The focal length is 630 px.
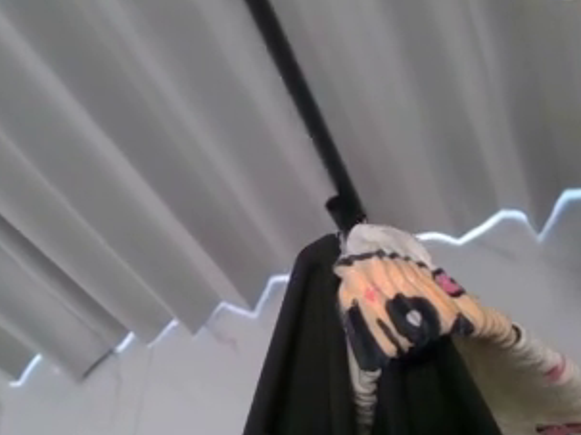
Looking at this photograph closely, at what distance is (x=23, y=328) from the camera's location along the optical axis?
165.8 cm

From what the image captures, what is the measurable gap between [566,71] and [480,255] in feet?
1.496

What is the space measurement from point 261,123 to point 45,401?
1053 mm

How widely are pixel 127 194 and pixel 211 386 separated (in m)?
0.521

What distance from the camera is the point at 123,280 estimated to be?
1.604 meters

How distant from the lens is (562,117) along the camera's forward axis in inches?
51.92

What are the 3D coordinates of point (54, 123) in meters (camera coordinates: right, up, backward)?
(-0.492, 0.194, -1.316)

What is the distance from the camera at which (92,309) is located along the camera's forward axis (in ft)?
5.504

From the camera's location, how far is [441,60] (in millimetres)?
1242

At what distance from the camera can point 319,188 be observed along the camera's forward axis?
1.441 meters

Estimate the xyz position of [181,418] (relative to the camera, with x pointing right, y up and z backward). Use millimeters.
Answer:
(-272, -505, -1510)

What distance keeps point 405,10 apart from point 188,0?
396 mm

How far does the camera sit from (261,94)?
128.8 cm

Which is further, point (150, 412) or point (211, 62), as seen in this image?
point (150, 412)

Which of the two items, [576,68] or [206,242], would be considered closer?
[576,68]

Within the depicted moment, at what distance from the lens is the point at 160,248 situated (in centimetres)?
154.6

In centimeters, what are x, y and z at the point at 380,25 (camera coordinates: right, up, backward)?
(17.0, 35.6, -119.2)

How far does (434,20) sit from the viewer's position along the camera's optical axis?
1.185 meters

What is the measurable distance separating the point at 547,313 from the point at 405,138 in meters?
0.484

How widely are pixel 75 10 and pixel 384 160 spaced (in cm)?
69.5

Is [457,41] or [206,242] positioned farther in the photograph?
[206,242]
